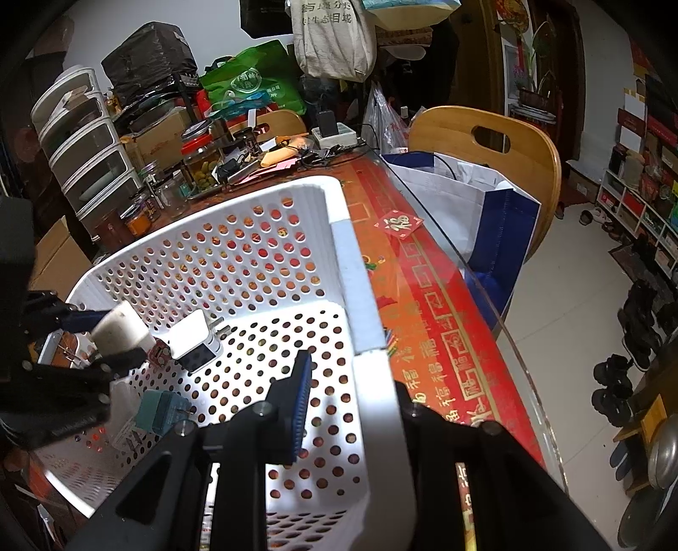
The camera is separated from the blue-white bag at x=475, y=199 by 38 cm.
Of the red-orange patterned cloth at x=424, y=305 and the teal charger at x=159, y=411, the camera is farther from the red-orange patterned cloth.
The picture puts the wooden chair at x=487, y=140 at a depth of 130 cm.
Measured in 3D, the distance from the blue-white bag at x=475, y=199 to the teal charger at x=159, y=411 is 51 cm.
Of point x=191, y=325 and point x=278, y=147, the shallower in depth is point x=191, y=325.
